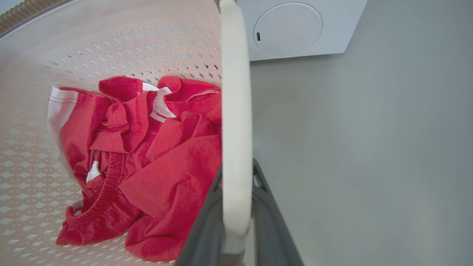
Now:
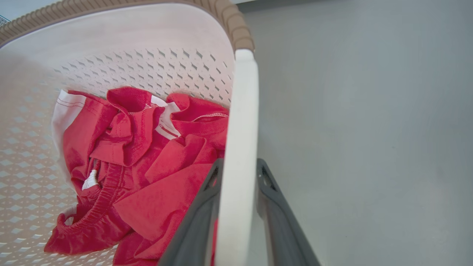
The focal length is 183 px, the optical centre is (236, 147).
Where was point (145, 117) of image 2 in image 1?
[139, 103]
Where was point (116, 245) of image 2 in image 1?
[127, 232]
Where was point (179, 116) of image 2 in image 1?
[172, 98]
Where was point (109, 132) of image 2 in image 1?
[106, 123]
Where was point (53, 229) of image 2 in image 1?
[63, 223]
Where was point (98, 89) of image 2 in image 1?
[89, 83]
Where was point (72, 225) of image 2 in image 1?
[81, 215]
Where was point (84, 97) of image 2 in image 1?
[76, 93]
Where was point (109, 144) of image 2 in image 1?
[107, 134]
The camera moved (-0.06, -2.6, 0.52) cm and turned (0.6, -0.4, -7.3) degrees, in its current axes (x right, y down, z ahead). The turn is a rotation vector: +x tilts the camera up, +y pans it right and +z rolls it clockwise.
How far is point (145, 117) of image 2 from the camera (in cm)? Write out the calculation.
In image 1: (139, 103)
Lens distortion: small
Without the rotation = (139, 103) rotated by (-0.6, 0.4, 7.3) degrees = (147, 93)
Disparity in y = 93 - 117 = -24 px
Pixels from centre = 93 - 147 = -54 px
Depth = (focal length * move down - pixels from centre * move ahead) / disparity = (183 * (-2.6) - (-54) * 0.52) / (-24) = (-475.8 - (-28.08)) / (-24) = -447.72 / (-24) = 18.7 cm
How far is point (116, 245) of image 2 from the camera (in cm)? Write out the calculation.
In image 1: (127, 232)
Lens distortion: small
Without the rotation = (127, 232) rotated by (-0.6, 0.4, 7.3) degrees = (118, 219)
Disparity in y = 219 - 245 = -26 px
Pixels from centre = 219 - 147 = 72 px
Depth = (focal length * move down - pixels from centre * move ahead) / disparity = (183 * (-2.6) - 72 * 0.52) / (-26) = (-475.8 - 37.44) / (-26) = -513.24 / (-26) = 19.7 cm
